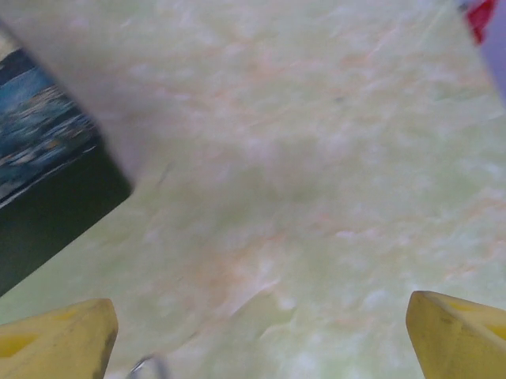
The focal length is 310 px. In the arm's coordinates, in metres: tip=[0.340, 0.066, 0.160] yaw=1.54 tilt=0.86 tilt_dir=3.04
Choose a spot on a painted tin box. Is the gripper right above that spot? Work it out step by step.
Painted tin box: pixel (39, 174)
Where the gripper would land: (245, 320)
Error right in the image ≈ -0.118 m
Error up in the image ≈ 0.075 m
Image right, in the arm's axes = (cos(yaw), sin(yaw)) = (cos(1.54), sin(1.54)) = (0.031, 1.000)
Image up, in the arm's axes = (-sin(yaw), cos(yaw)) = (-1.000, 0.031)
Move = error right × image right + error up × image up = -0.118 × (0.031, 1.000) + 0.075 × (-1.000, 0.031) = (-0.079, -0.116) m
Target = tip + move = (0.340, 0.066) + (-0.079, -0.116) = (0.261, -0.050) m
Length of the move = √((-0.079)² + (-0.116)²) = 0.140 m
Lined up (within 0.02 m)? 0.140 ≥ 0.02, so no
